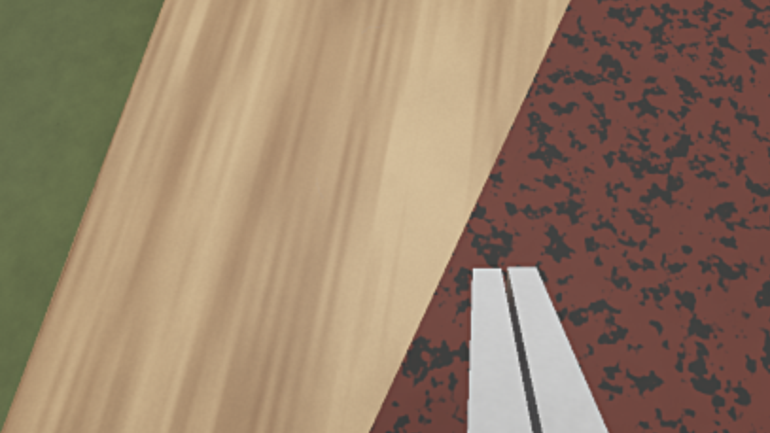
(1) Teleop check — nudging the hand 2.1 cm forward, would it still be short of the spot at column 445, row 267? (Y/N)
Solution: Y
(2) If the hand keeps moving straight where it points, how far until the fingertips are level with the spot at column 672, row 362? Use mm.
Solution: approximately 33 mm
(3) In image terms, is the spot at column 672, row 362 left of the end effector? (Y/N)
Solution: N
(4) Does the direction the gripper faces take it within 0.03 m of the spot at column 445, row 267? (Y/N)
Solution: N
